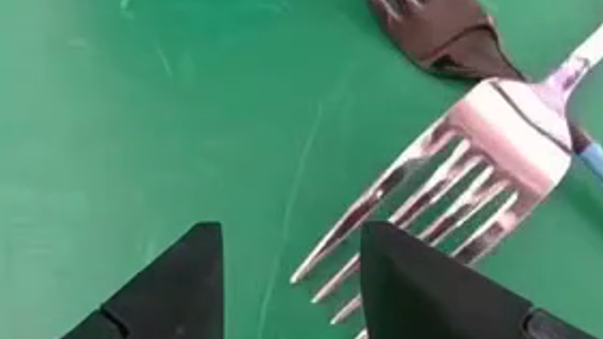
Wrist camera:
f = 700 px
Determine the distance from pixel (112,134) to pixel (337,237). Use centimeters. Best guess: 5.6 centimeters.
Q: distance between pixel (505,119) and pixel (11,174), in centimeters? Close to 10.6 centimeters.
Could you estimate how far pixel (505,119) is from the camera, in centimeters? Its depth is about 14.4 centimeters.
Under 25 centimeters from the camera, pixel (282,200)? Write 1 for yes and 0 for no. 1
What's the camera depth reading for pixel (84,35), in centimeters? Somewhere near 16.5 centimeters.
